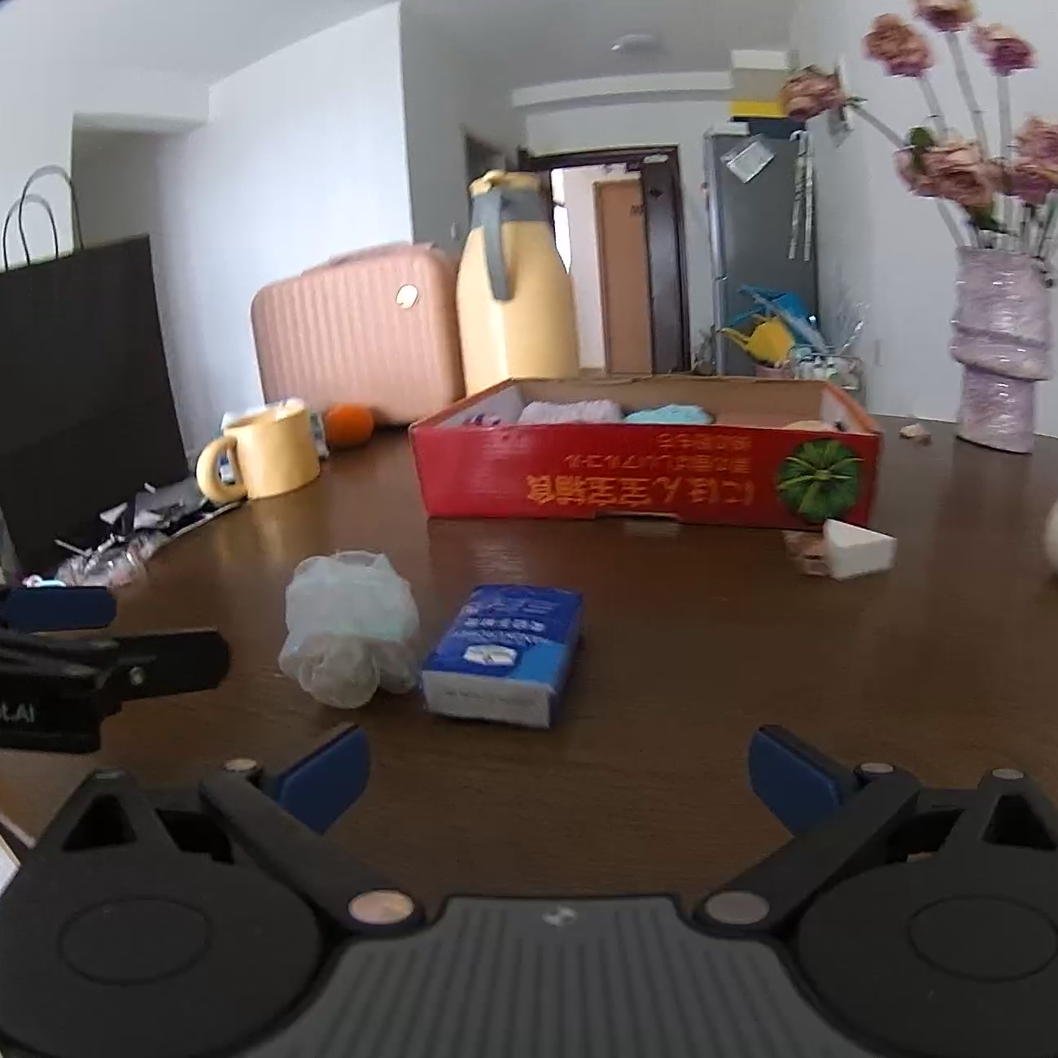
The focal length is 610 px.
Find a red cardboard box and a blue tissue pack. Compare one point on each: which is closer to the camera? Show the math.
Red cardboard box: at (748, 468), depth ≈ 37.3 cm
Blue tissue pack: at (504, 659), depth ≈ 23.2 cm
Depths: 23.2 < 37.3
Closer: blue tissue pack
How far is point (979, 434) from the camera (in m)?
0.581
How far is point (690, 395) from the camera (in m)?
0.572
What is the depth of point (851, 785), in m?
0.095
